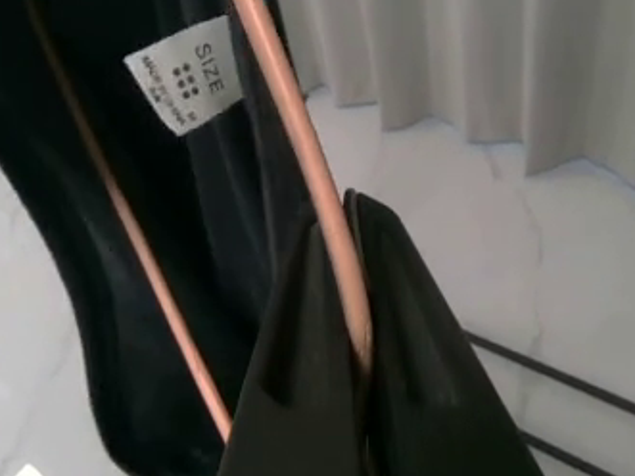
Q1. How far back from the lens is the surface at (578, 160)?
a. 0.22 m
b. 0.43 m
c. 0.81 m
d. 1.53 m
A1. d

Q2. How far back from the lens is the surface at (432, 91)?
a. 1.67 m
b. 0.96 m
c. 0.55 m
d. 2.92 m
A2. a

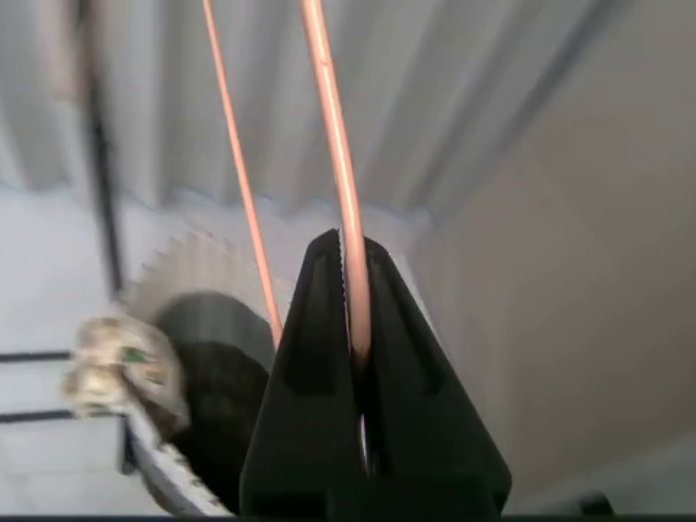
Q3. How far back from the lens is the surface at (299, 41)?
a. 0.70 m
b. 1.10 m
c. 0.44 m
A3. b

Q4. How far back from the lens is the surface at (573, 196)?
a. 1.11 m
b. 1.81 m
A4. a

